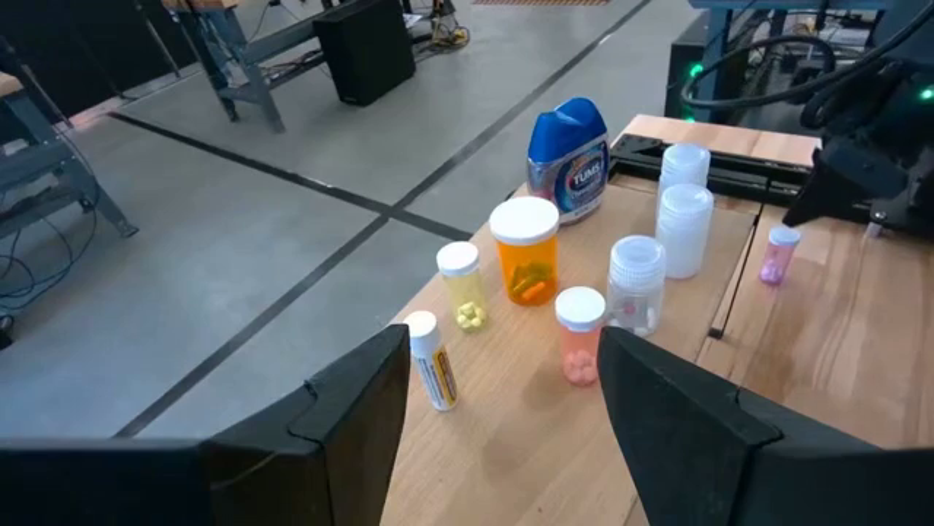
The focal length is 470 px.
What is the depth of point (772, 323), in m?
0.47
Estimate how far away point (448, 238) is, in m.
2.00
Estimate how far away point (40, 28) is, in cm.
340.7
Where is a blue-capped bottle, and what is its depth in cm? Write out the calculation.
Position in the image: (569, 154)
Edges: (568, 101), (568, 222)
Size in the image = 222 - 101 = 121 px
True size: about 9.4 cm
Distance = focal length * true size / size in the image = 470 * 9.4 / 121 = 36.5 cm
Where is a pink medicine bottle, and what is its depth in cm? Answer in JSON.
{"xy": [578, 304], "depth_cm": 25.5}
